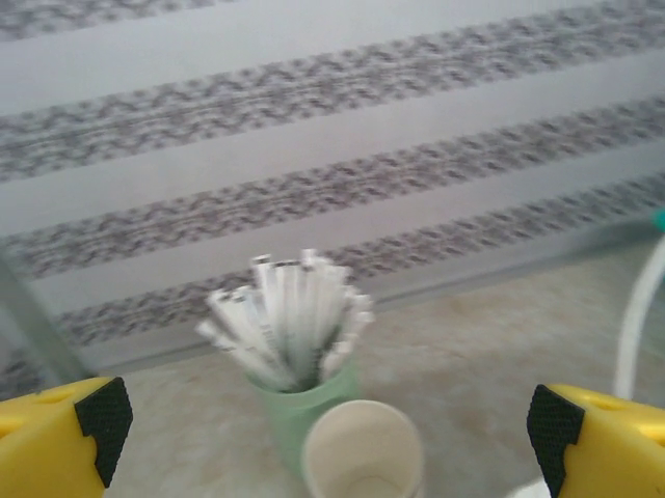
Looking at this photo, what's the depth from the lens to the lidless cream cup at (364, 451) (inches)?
It's about 14.3 in away.

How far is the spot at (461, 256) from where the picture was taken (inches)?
It's roughly 26.4 in from the lens.

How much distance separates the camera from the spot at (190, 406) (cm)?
Its depth is about 54.4 cm.

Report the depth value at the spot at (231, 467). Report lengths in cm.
Somewhere near 46.7 cm.

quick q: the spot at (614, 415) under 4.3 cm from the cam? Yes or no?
no

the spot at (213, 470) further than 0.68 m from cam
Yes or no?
no

